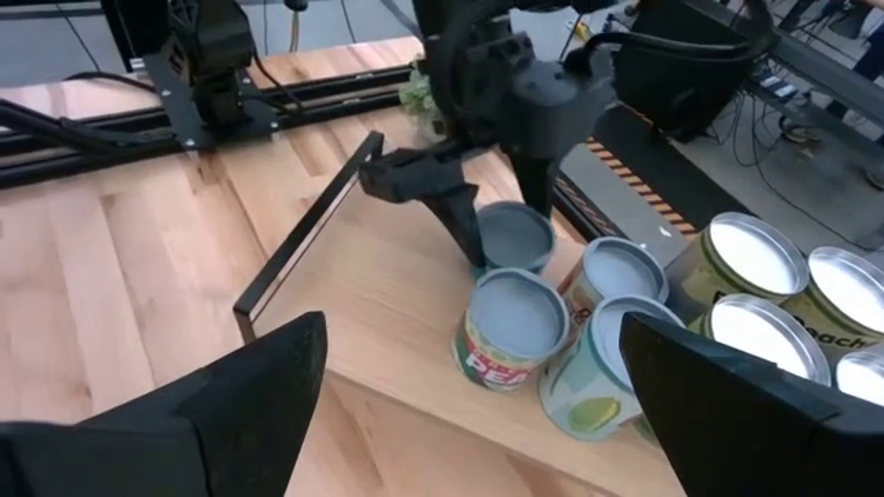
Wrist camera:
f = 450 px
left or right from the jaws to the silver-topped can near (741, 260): right
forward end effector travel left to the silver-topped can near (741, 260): 18 cm
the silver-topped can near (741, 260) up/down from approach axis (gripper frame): 5 cm down
